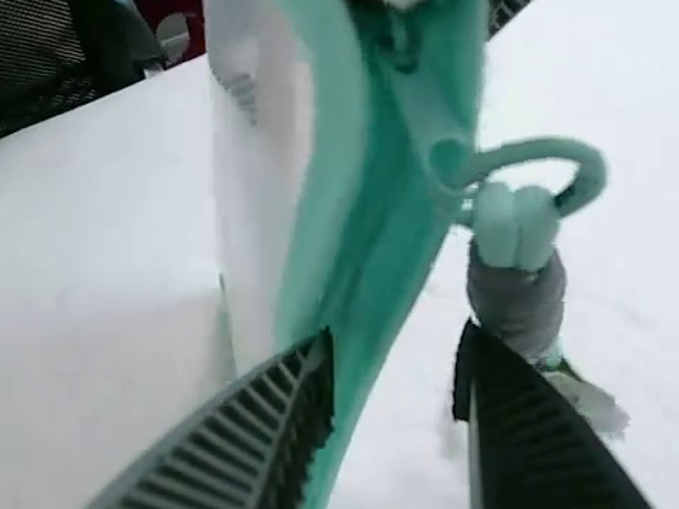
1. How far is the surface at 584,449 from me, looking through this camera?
9.9 cm, roughly.
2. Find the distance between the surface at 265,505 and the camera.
The depth is 9.0 cm.
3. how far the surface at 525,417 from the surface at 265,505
Around 4.4 cm, point to point.
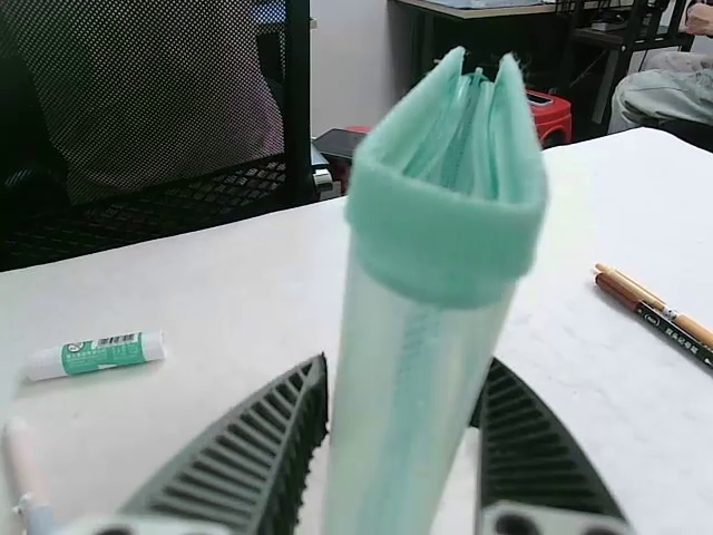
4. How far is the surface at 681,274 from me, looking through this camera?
43.6 cm, roughly.
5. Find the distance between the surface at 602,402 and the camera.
The depth is 32.4 cm.
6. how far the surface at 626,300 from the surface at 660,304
Around 2.3 cm, point to point.
